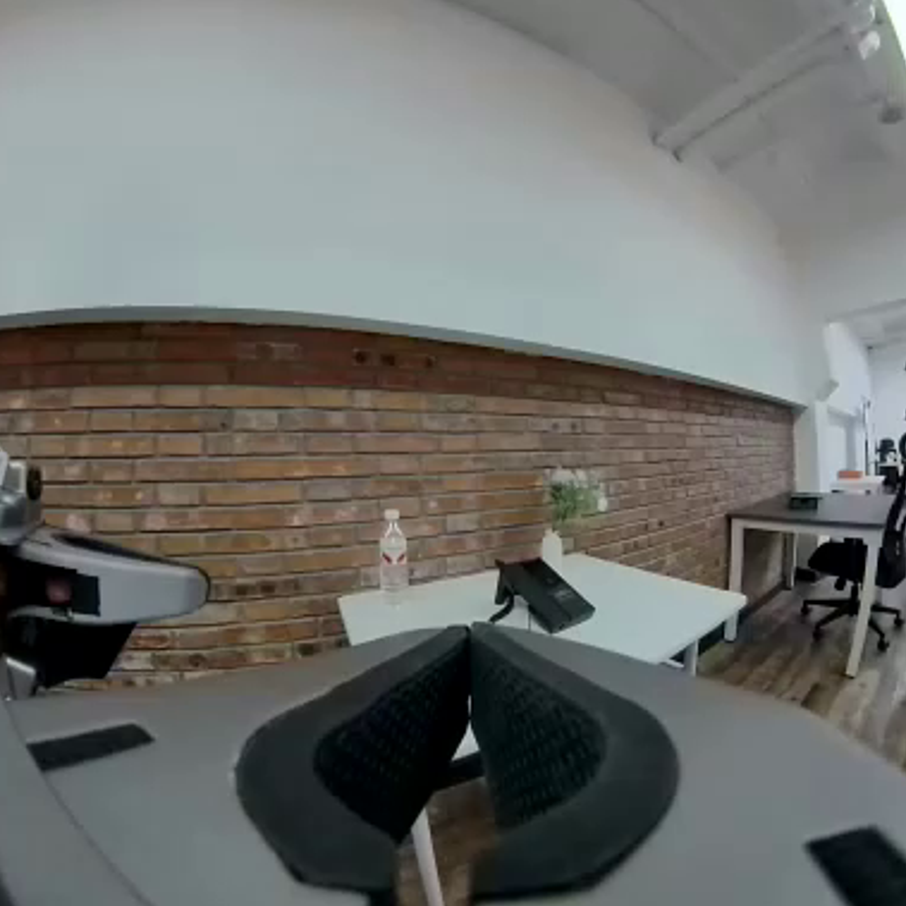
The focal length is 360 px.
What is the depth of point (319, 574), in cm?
86.1
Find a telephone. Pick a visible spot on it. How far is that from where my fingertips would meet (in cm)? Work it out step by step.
Where the fingertips would meet: at (447, 619), depth ≈ 10.7 cm
Telephone: at (531, 582), depth ≈ 74.6 cm
Ahead = object depth − fingertip depth = 74.6 − 10.7 = 63.9 cm
Right of the fingertips ≈ 13.9 cm
Down from the fingertips ≈ 23.3 cm
Straight-line distance = √(ahead² + right² + down²) = √(63.9² + 13.9² + 23.3²) = 69.4 cm
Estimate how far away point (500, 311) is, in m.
0.976
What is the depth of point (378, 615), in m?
0.765
